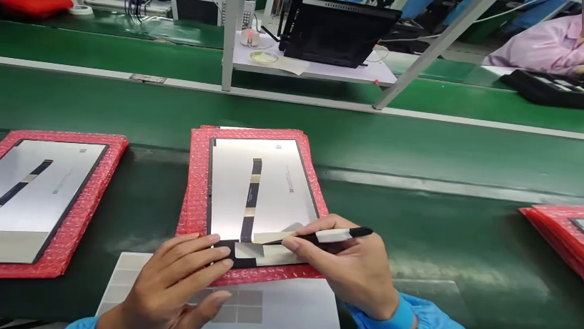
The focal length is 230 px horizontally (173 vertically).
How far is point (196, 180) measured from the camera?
30.9cm

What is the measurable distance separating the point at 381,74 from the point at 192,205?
71.3 cm

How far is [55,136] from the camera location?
1.096ft

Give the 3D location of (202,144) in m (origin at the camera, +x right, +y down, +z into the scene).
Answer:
(-0.145, -0.043, 0.343)

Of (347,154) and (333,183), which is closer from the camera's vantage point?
(333,183)

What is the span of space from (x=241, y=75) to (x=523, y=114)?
4.305 ft

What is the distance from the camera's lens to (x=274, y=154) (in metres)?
0.369

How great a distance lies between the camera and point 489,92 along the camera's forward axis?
1.237 m

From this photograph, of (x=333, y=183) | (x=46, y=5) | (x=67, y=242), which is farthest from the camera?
(x=46, y=5)

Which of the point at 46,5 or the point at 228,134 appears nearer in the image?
the point at 228,134

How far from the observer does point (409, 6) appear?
3.142 meters

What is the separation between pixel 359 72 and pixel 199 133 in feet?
1.817

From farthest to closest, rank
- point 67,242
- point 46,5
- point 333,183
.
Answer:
point 46,5 → point 333,183 → point 67,242

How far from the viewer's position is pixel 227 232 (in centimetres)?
28.2

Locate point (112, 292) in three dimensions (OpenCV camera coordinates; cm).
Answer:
(-24.3, 23.1, 28.5)

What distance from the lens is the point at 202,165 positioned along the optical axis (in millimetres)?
323

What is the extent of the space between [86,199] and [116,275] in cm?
15.0

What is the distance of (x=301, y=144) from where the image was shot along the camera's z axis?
40.2 cm

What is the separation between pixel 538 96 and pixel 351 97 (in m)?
0.844

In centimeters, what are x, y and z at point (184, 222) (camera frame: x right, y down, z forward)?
(-14.0, 10.0, 28.2)

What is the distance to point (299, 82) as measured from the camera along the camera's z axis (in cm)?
80.1

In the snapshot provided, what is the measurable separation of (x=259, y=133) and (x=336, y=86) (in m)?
0.584
